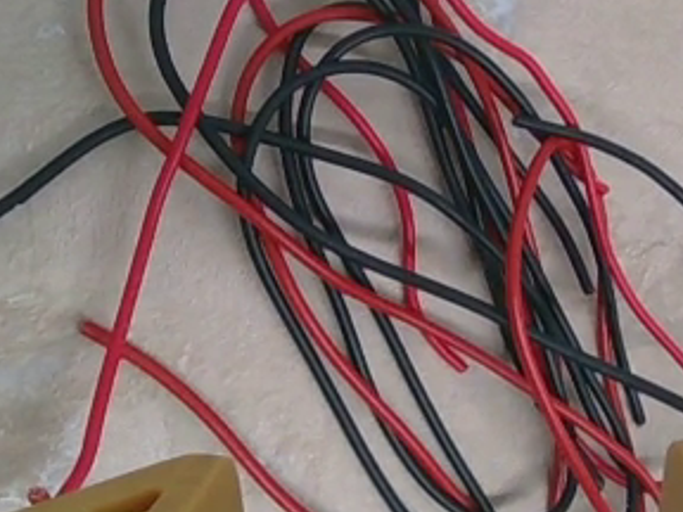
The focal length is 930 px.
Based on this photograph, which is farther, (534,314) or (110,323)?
(534,314)

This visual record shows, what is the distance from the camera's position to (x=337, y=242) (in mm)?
217

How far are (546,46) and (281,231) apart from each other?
9.8 centimetres

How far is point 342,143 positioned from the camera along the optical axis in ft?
0.748

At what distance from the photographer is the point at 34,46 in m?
0.200

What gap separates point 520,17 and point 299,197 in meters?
0.085

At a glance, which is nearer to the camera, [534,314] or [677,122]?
[534,314]

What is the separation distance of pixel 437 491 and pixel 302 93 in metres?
0.103

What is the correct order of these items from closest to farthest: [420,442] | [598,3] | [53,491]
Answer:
[53,491] < [420,442] < [598,3]

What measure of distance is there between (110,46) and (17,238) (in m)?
0.046

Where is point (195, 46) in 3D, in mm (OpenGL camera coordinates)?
(-34, 49, -214)

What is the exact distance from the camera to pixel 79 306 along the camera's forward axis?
20.4cm

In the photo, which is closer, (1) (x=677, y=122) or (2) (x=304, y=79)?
(2) (x=304, y=79)

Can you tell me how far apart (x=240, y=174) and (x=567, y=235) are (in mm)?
95

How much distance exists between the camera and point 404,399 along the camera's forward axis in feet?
0.769

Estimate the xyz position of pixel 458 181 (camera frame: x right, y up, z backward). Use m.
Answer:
(0.030, 0.019, -0.237)

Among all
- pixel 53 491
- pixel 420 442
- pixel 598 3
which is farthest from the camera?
pixel 598 3

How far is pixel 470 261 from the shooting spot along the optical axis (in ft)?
0.794

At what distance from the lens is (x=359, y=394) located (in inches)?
8.85

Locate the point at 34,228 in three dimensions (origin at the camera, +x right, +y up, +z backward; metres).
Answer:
(-0.064, 0.006, -0.201)

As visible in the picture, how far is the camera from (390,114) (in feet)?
0.766

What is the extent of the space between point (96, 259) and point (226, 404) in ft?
0.143

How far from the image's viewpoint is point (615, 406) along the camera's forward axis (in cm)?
25.7
